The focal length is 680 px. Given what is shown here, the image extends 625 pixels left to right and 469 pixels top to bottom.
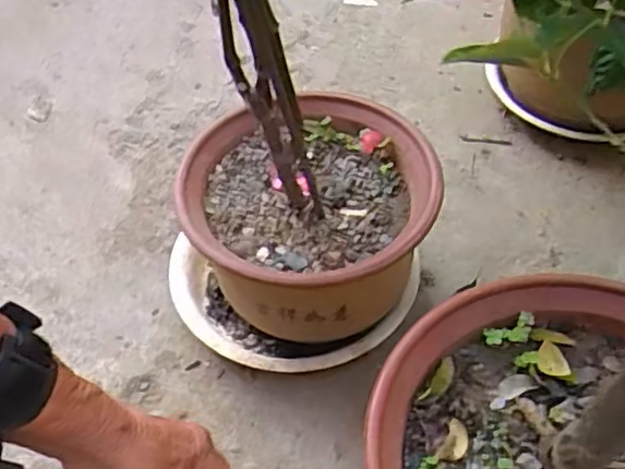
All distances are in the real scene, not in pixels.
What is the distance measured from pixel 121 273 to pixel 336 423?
31.6 centimetres

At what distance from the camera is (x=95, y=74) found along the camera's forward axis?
3.467 ft

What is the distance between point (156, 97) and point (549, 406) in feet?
2.440

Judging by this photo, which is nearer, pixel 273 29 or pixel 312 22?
pixel 273 29

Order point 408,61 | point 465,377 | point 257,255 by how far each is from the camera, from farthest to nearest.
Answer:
point 408,61 > point 257,255 > point 465,377

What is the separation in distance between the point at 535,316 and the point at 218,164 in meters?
0.338

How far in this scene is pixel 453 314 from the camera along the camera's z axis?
496mm

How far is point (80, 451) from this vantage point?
1.232 ft

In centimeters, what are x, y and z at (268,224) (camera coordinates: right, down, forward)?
(-4.1, -1.0, 64.4)

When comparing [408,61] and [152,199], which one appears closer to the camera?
[152,199]

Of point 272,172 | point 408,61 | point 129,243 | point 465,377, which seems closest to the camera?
point 465,377

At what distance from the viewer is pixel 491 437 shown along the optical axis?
46.7cm

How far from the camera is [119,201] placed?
34.49 inches

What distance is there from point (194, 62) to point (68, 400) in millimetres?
781

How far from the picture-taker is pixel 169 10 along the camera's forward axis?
46.02 inches

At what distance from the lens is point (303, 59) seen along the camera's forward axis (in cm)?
108.1

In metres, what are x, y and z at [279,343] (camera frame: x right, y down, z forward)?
(-0.034, 0.113, 0.712)

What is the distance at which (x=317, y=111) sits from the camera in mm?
713

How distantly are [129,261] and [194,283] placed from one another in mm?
108

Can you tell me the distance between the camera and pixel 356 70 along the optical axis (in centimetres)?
102.2

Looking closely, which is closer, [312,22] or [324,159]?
[324,159]

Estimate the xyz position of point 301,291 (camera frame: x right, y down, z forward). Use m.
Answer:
(-0.009, 0.049, 0.585)

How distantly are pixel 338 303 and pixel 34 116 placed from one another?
0.611 m
